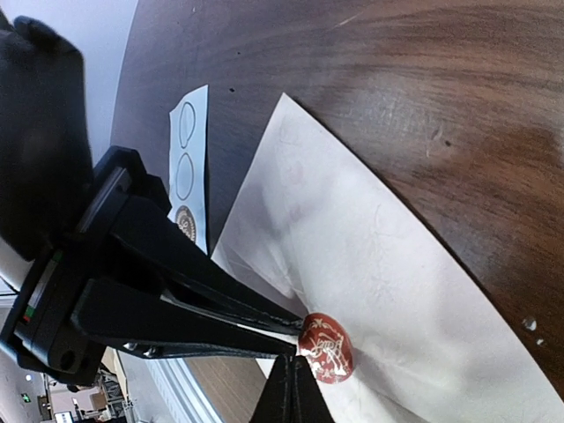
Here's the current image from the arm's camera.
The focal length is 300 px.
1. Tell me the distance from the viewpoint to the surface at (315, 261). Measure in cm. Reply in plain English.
The depth at the surface at (315, 261) is 11.0 centimeters.
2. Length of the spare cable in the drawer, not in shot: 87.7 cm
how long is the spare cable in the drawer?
The spare cable in the drawer is 87.7 cm long.
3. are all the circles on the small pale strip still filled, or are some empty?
Some are empty: two are just outlines and only one has a brown round piece on it.
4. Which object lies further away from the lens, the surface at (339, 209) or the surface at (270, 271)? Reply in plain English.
Of the surface at (339, 209) and the surface at (270, 271), the camera is farther from the surface at (270, 271).
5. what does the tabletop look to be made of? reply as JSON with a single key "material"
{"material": "wood"}
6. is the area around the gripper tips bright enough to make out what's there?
Yes, it's well lit around the tips and the details there are easy to see.
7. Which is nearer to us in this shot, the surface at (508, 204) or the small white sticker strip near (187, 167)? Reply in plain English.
Weighing the surface at (508, 204) against the small white sticker strip near (187, 167) for camera distance, the nearer is the surface at (508, 204).
